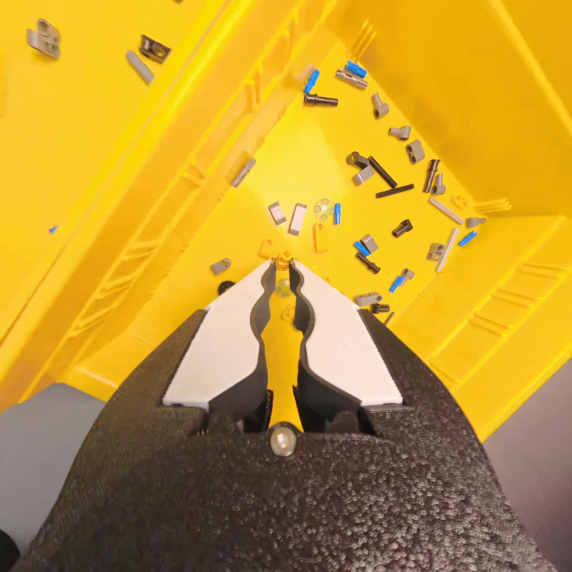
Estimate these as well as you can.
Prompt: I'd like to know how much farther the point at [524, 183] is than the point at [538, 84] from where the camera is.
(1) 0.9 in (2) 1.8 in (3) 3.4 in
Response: 2

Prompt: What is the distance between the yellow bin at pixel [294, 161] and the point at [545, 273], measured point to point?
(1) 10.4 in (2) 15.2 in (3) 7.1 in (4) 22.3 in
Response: 3

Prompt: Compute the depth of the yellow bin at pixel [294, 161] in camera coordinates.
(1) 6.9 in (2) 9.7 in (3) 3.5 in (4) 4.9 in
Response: 1

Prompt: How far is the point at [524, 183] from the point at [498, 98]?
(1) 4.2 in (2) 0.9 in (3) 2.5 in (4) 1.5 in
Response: 3

